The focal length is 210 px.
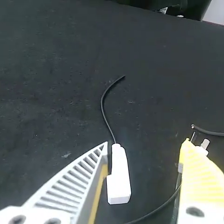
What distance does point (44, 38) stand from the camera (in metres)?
0.32

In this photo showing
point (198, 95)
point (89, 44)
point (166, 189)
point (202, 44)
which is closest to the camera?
point (166, 189)

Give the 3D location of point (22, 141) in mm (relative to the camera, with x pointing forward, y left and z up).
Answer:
(230, 95, -31)

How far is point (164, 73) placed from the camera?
308 millimetres

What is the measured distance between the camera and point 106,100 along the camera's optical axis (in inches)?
10.64

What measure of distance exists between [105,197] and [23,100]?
148 mm

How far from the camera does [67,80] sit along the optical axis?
282mm

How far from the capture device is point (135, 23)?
368 mm

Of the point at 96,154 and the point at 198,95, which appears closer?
the point at 96,154

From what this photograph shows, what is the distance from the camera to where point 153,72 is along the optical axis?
0.31 metres

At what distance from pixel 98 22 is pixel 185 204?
0.34 m

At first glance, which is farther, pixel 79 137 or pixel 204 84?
pixel 204 84

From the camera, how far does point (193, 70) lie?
12.55 inches

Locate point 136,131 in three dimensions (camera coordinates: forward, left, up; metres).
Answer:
(0.250, -0.029, -0.023)

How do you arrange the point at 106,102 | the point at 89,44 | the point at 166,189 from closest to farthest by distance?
1. the point at 166,189
2. the point at 106,102
3. the point at 89,44

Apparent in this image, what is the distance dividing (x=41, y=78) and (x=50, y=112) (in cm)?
5.6

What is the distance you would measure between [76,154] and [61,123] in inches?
1.64

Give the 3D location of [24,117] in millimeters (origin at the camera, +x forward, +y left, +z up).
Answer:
(246, 99, -6)

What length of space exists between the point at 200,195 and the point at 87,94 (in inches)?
8.15

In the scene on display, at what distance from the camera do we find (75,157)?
0.741ft

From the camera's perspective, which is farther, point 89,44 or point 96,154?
point 89,44

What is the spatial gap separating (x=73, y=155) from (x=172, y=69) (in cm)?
19.2

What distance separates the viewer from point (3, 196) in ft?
0.66
